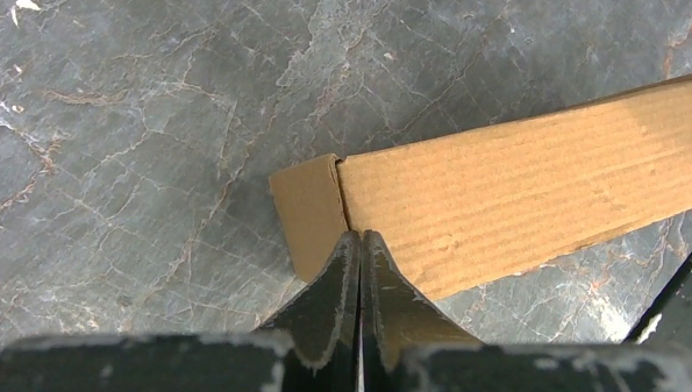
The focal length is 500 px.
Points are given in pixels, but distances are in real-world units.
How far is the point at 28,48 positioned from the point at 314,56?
11.8 centimetres

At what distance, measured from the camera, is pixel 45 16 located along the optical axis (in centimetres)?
20.5

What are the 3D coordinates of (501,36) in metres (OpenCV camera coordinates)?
(0.088, -0.090, 0.276)

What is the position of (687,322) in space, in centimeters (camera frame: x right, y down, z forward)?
(22.6, 8.4, 32.3)

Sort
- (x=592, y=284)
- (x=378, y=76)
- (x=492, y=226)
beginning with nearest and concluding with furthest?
1. (x=492, y=226)
2. (x=378, y=76)
3. (x=592, y=284)

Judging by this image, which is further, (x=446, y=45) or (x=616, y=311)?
(x=616, y=311)

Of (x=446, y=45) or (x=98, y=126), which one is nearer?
(x=98, y=126)

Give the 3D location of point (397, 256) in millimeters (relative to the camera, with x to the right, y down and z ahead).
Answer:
(16, 18, 153)

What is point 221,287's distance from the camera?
0.227 meters

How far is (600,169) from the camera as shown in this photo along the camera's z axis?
0.586 ft

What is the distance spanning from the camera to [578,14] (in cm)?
29.5

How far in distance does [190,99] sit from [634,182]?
0.185 metres

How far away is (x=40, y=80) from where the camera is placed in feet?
0.671

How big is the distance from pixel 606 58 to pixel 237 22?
0.224 metres

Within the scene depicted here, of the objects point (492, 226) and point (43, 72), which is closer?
point (492, 226)

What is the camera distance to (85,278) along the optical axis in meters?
0.210

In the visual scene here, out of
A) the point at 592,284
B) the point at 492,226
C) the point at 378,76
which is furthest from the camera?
the point at 592,284

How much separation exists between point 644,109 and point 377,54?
125mm

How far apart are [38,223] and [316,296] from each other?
15.9 centimetres

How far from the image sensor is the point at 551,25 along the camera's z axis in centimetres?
28.8

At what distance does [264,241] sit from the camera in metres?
0.233

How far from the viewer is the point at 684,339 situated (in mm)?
321

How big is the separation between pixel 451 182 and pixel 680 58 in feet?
0.877
